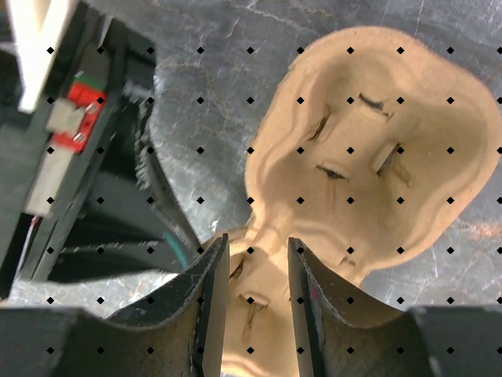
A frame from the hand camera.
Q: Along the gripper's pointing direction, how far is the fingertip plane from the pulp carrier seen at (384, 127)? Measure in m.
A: 0.072
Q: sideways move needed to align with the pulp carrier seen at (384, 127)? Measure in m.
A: right: 0.069
